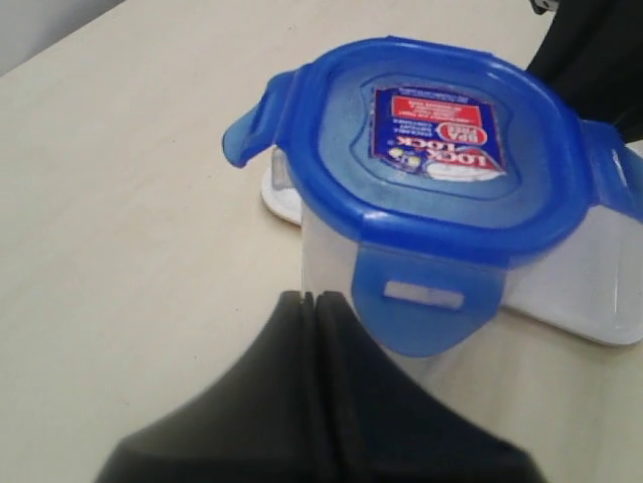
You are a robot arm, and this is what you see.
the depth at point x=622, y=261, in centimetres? roughly 33.3 cm
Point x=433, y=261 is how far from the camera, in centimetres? roughly 12.7 cm
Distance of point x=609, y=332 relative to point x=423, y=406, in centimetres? roughly 28.0 cm
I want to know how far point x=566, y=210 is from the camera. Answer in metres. roughly 0.129 m
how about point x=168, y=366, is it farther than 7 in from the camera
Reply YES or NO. YES
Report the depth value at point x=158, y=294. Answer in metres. roughly 0.301 m
